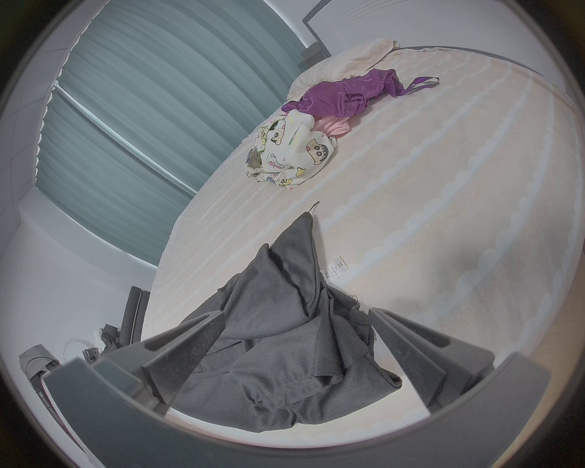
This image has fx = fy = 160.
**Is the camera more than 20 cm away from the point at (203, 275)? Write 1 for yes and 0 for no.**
1

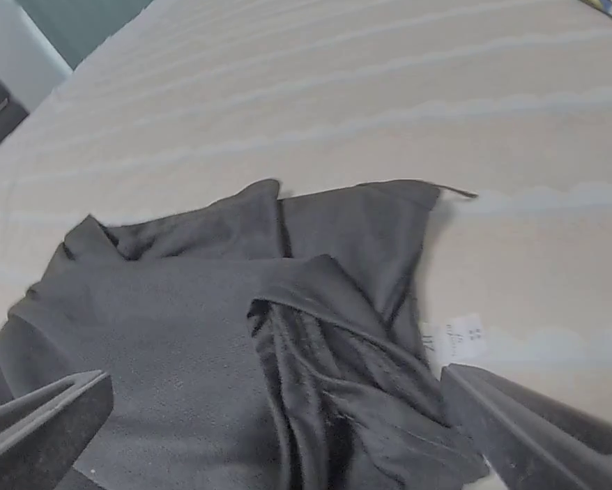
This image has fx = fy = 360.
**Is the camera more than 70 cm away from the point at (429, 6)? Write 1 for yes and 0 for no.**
0

